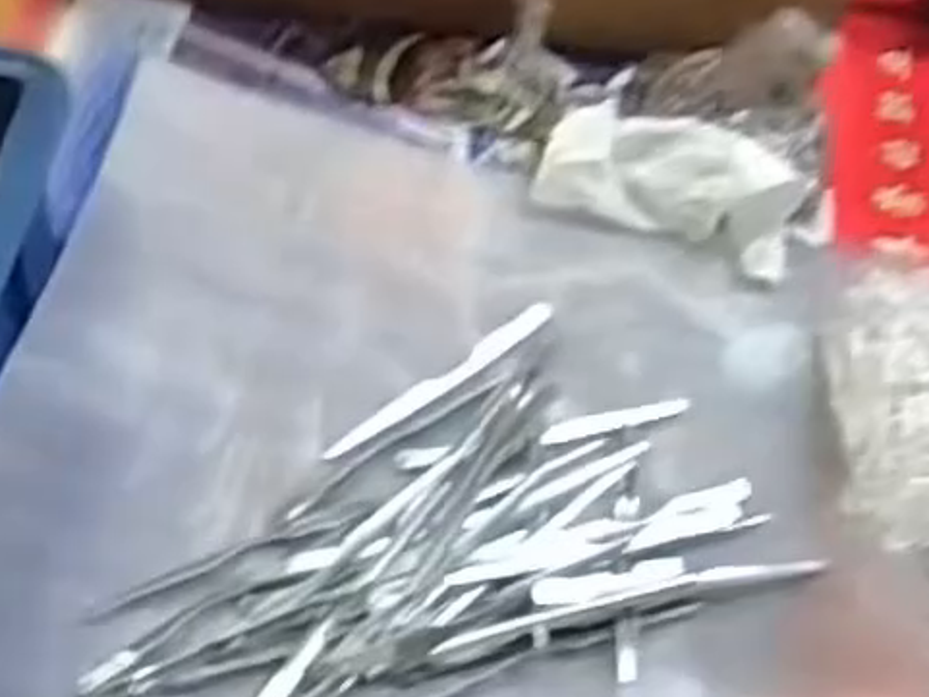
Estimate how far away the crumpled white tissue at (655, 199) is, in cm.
51.3
